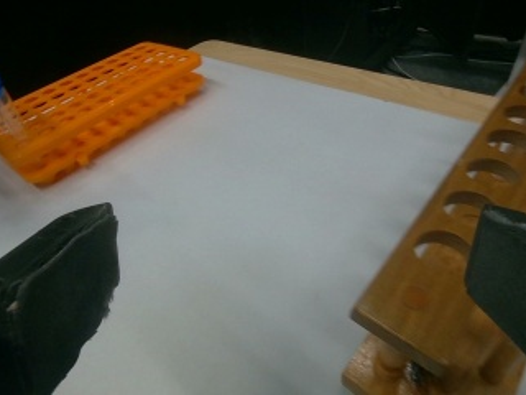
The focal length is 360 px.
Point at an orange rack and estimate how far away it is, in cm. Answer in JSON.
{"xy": [89, 109], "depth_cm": 37.6}
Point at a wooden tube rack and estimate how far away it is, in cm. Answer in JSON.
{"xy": [434, 349], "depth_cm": 11.9}
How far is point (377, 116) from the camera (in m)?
0.373
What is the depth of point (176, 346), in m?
0.222
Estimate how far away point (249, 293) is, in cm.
24.1
